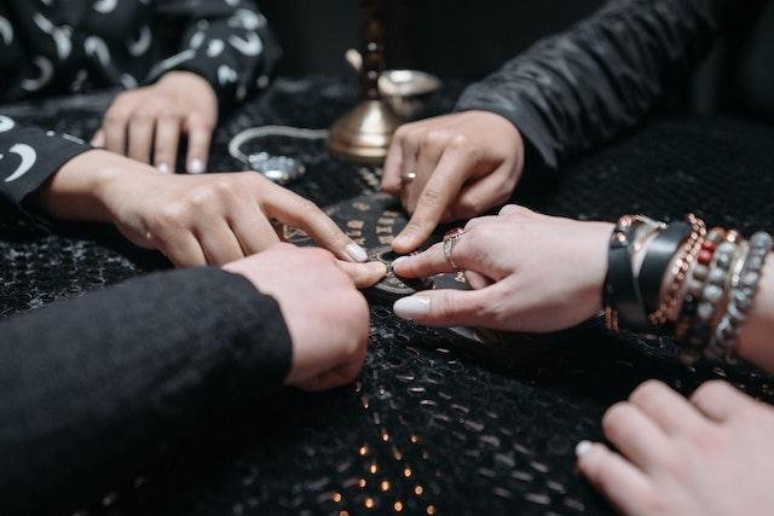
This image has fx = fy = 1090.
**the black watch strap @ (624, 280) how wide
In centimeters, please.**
1.6 centimeters

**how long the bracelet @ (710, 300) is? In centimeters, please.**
7.0 centimeters

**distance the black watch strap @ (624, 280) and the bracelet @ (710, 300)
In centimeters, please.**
4.3 centimeters

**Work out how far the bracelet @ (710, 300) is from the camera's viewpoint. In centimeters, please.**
54.1 centimeters

